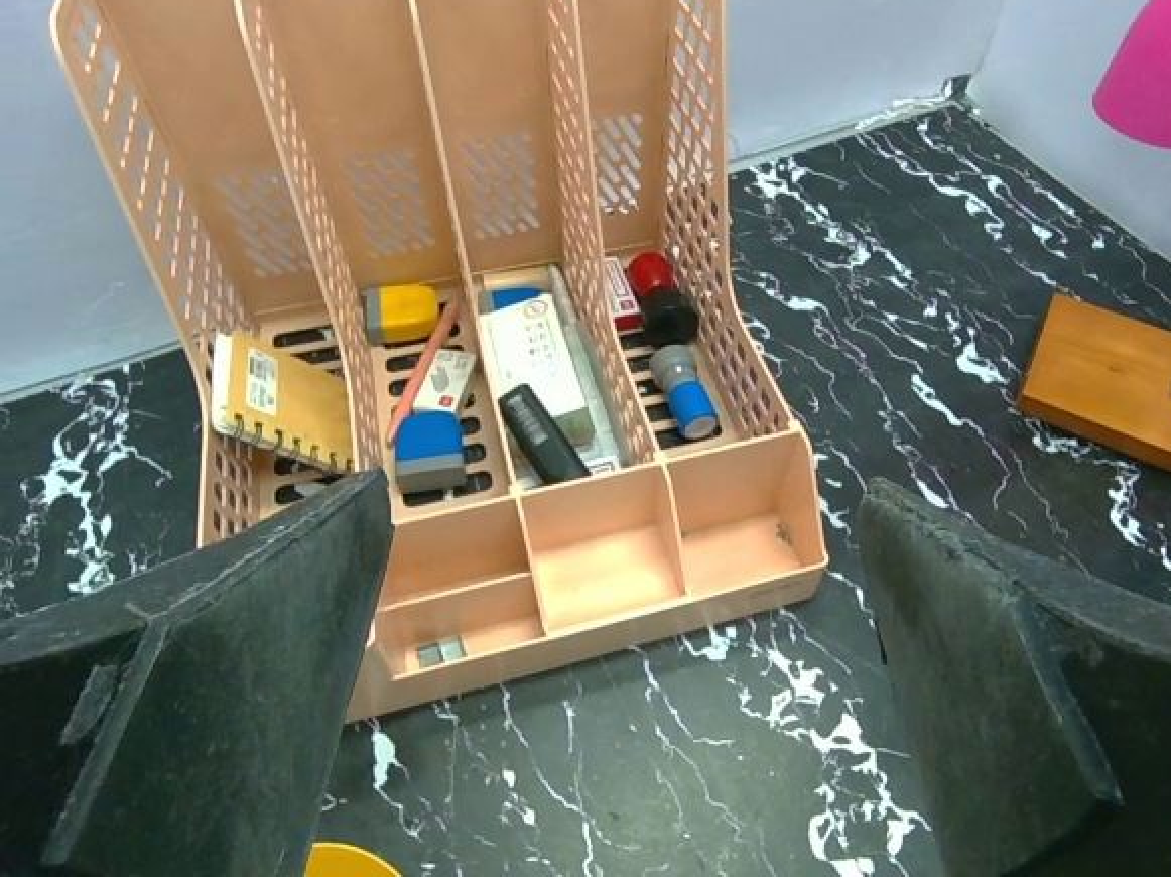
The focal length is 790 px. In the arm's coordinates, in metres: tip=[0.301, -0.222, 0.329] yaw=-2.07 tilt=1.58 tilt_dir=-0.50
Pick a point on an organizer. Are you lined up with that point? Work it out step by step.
Organizer: at (706, 212)
Spot straight below the gripper: (604, 847)
Gap right in the image ≈ 0.054 m
Gap up in the image ≈ 0.342 m
Image right, in the arm's axes = (cos(yaw), sin(yaw)) = (cos(-2.07), sin(-2.07)) = (-0.479, -0.878)
Image up, in the arm's axes = (-sin(yaw), cos(yaw)) = (0.878, -0.479)
Move = gap right × image right + gap up × image up = 0.054 × (-0.479, -0.878) + 0.342 × (0.878, -0.479) = (0.274, -0.211) m
New position = tip + move = (0.301, -0.222) + (0.274, -0.211) = (0.575, -0.433) m
Length of the move = √(0.274² + (-0.211)²) = 0.346 m
Lined up (within 0.02 m)? 0.346 ≥ 0.02, so no
